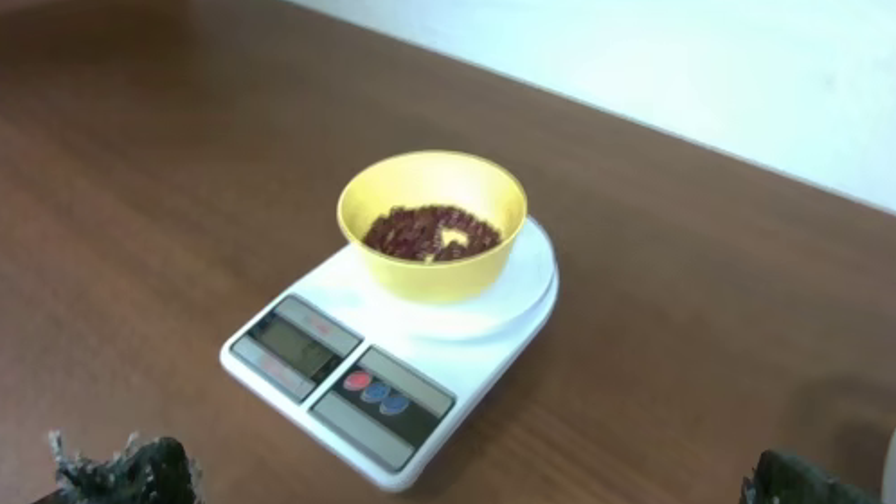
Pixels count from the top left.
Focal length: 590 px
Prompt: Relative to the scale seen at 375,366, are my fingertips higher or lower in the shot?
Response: lower

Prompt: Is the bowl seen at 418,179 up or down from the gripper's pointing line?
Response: down

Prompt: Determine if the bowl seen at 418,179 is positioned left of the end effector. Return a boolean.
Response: true

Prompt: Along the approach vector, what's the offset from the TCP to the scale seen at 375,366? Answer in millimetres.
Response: about 224 millimetres

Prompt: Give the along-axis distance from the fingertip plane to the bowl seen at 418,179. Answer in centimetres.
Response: about 33.4 centimetres

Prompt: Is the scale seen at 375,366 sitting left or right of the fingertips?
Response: left

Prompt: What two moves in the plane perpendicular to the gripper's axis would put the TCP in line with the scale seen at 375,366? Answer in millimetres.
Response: left 62 millimetres; down 135 millimetres

